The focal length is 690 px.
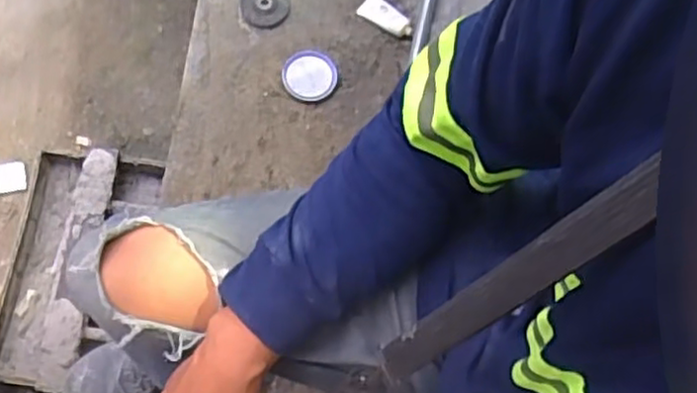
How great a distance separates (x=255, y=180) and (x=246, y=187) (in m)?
0.019

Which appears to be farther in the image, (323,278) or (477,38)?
(323,278)

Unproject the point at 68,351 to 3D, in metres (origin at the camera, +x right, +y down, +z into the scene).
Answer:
(-0.557, 0.309, 1.317)

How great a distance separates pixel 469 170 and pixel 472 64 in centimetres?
8.6

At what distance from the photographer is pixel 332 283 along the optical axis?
0.490 meters

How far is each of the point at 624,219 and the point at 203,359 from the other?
0.317m

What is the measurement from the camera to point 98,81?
1.911m

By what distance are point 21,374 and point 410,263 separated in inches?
44.97

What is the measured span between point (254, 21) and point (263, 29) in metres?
0.021

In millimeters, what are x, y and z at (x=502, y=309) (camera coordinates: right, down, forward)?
(78, 59, 364)

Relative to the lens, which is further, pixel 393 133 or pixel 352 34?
pixel 352 34

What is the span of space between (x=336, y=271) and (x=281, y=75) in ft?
2.529

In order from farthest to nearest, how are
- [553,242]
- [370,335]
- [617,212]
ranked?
[370,335], [553,242], [617,212]

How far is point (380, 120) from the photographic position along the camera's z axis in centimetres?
51.0

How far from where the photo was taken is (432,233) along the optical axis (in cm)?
51.5

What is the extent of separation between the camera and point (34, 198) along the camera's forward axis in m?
1.480

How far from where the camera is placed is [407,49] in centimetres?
123.9

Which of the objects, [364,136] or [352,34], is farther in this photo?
[352,34]

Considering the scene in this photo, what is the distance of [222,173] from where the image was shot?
3.712 feet

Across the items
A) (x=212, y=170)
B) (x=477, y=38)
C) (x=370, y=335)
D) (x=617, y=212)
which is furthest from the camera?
(x=212, y=170)

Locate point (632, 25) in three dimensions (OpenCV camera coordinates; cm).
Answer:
(10.8, -6.5, 28.6)

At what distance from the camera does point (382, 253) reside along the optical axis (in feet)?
1.640

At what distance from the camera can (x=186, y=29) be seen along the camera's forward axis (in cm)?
205.0
